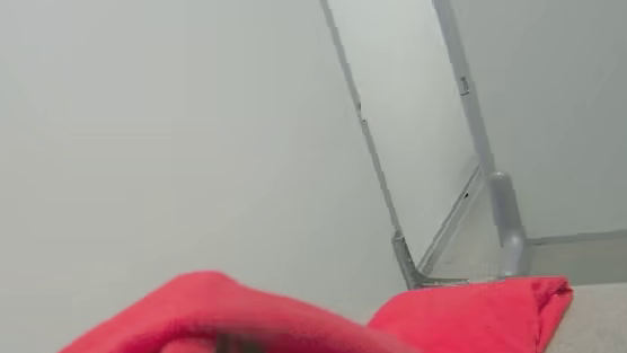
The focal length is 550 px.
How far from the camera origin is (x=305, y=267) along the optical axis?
38.99 inches

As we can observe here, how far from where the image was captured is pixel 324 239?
105.8 centimetres

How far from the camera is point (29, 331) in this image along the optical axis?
541 mm

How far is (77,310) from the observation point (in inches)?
23.68

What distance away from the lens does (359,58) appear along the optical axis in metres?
1.138

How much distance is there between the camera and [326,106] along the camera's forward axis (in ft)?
3.717

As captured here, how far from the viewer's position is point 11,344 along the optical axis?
519 millimetres
